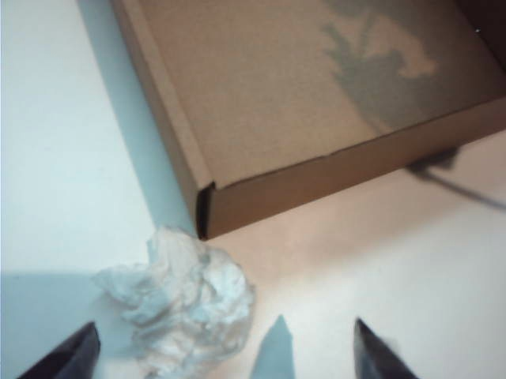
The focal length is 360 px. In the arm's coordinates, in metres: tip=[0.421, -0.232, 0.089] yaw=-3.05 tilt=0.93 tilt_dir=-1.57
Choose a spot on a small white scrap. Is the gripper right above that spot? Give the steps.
Small white scrap: pixel (190, 299)
Where the gripper would land: (221, 336)
Offset right in the image ≈ -0.011 m
Offset up in the image ≈ 0.011 m
Image right, in the arm's axes = (cos(yaw), sin(yaw)) = (cos(-3.05), sin(-3.05)) = (-0.996, -0.091)
Image up, in the arm's axes = (-sin(yaw), cos(yaw)) = (0.091, -0.996)
Move = offset right * image right + offset up * image up = -0.011 * (-0.996, -0.091) + 0.011 * (0.091, -0.996) = (0.012, -0.010) m
New position = tip + move = (0.421, -0.232) + (0.012, -0.010) = (0.433, -0.242) m
Distance to move = sqrt(0.012^2 + (-0.010)^2) = 0.016 m
Lined up (within 0.02 m)? 0.016 < 0.02, so yes
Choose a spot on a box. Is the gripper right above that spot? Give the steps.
Box: pixel (287, 102)
Where the gripper would land: (221, 336)
Offset right in the image ≈ 0.026 m
Offset up in the image ≈ 0.110 m
Image right, in the arm's axes = (cos(yaw), sin(yaw)) = (cos(-3.05), sin(-3.05)) = (-0.996, -0.091)
Image up, in the arm's axes = (-sin(yaw), cos(yaw)) = (0.091, -0.996)
Move = offset right * image right + offset up * image up = 0.026 * (-0.996, -0.091) + 0.110 * (0.091, -0.996) = (-0.016, -0.112) m
New position = tip + move = (0.421, -0.232) + (-0.016, -0.112) = (0.405, -0.344) m
Distance to move = sqrt((-0.016)^2 + (-0.112)^2) = 0.113 m
Lined up (within 0.02 m)? 0.113 >= 0.02, so no
